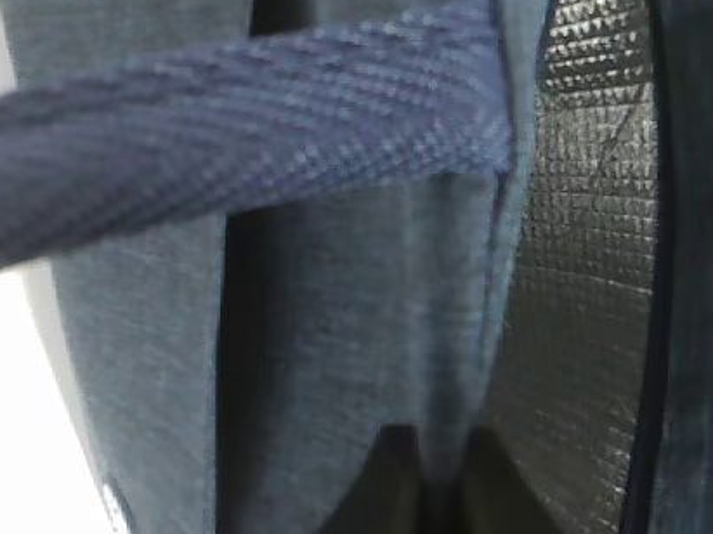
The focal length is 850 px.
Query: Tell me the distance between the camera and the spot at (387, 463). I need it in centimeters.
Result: 10.3cm.
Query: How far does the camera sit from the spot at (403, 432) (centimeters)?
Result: 11.4cm.
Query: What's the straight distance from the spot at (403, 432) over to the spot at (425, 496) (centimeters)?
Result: 1.7cm.
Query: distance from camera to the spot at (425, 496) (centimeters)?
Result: 9.7cm.
